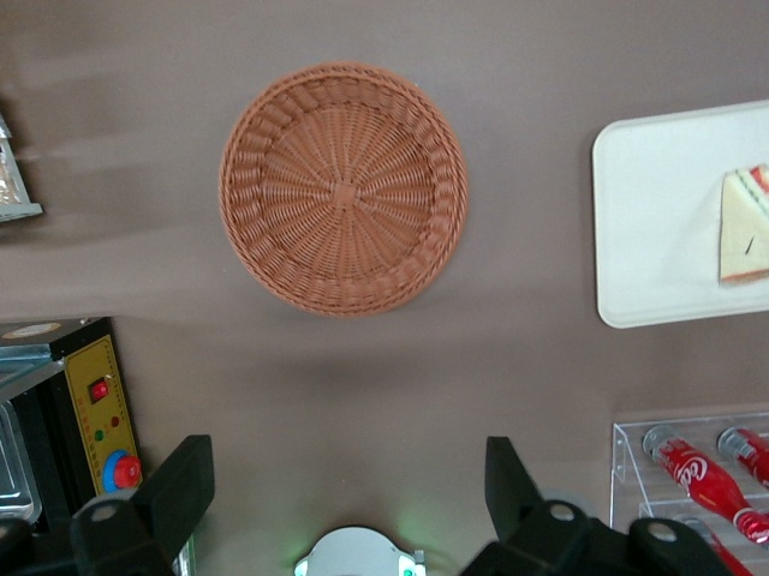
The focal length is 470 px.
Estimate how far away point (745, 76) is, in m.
0.560
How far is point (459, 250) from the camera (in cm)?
61.5
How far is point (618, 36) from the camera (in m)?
0.553
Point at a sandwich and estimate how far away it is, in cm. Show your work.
Position in the image: (745, 228)
Edges: (743, 168), (743, 283)
Span in pixels = 283 - 168 = 115 px
Real span ~ 15.0 cm
Depth = focal length * real span / span in pixels = 470 * 15.0 / 115 = 61.3 cm
